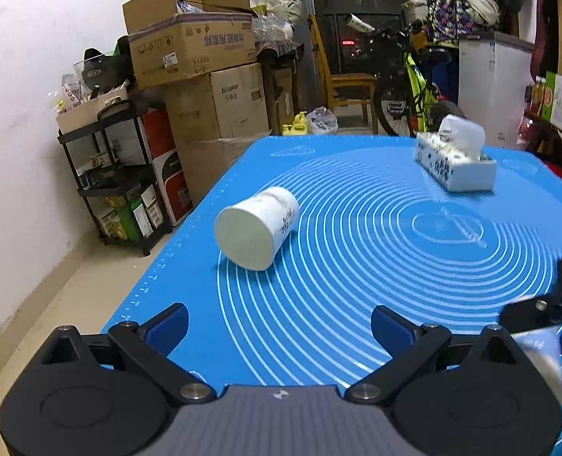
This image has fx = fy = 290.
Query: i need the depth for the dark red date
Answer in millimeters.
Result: not visible
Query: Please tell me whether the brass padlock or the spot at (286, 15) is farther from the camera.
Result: not in frame
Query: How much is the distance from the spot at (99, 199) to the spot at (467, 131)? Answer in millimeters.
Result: ~1321 millimetres
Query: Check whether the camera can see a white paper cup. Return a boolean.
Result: true
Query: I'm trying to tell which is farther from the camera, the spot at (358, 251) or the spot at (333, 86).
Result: the spot at (333, 86)
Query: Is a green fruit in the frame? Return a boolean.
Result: false
